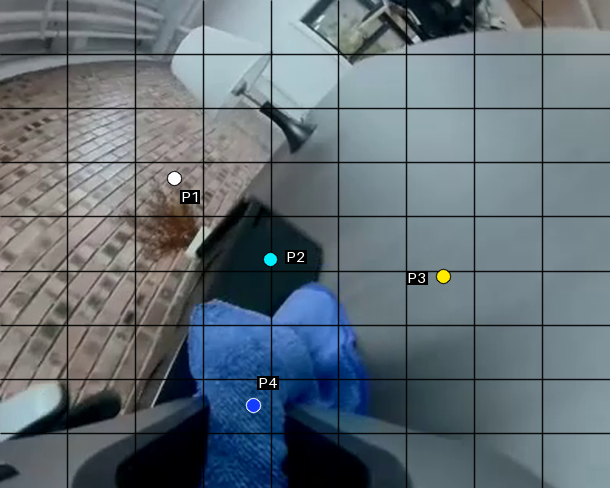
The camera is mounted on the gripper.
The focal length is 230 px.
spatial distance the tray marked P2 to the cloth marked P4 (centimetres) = 11.3
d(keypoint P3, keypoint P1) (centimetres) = 123.2
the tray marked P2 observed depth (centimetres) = 17.9
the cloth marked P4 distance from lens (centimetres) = 8.0
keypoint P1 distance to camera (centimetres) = 105.7
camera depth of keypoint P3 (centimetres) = 11.7
